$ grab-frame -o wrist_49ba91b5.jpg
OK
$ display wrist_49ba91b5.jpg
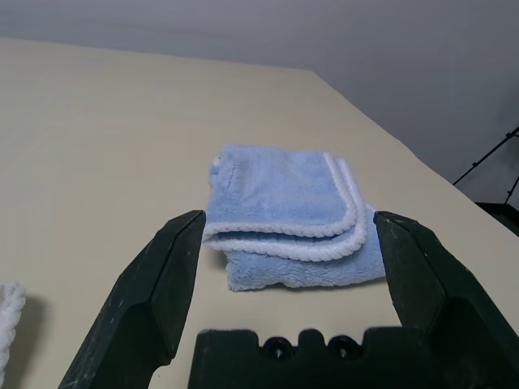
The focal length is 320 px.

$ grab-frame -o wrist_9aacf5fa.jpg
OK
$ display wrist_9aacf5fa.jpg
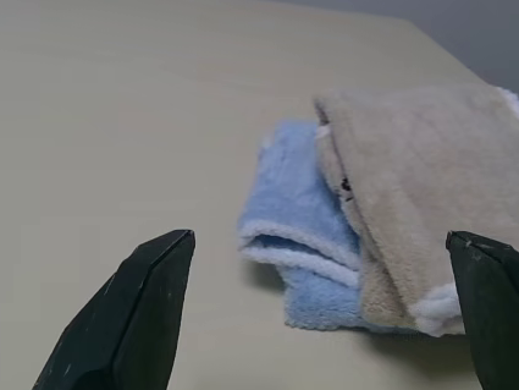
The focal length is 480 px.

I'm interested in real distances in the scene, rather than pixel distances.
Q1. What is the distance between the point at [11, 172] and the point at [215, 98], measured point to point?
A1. 21.3 cm

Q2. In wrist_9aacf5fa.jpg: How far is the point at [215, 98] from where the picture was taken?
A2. 46.3 cm

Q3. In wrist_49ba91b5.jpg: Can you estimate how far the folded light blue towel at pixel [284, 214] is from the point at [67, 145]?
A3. 27.0 cm

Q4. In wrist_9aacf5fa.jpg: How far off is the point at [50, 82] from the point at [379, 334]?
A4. 37.5 cm

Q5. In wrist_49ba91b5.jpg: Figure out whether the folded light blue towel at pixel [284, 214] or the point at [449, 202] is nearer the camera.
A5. the folded light blue towel at pixel [284, 214]

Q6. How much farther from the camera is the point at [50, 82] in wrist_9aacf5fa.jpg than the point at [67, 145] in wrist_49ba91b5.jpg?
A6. 10.6 cm

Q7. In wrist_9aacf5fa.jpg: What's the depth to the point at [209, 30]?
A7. 69.7 cm

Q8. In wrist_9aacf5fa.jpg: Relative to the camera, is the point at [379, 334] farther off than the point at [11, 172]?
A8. no

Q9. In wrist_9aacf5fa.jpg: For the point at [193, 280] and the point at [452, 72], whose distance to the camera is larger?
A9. the point at [452, 72]

